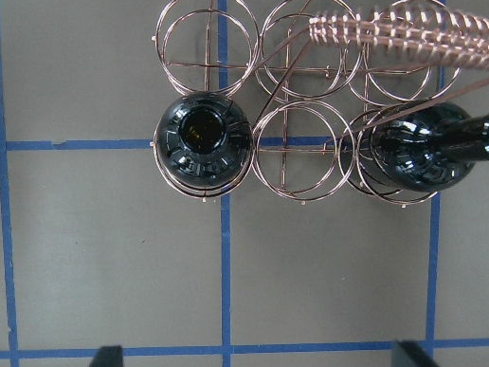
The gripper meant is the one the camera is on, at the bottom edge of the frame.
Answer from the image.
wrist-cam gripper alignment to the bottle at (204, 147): left: 22 millimetres; up: 75 millimetres
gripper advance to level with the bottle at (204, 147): 78 millimetres
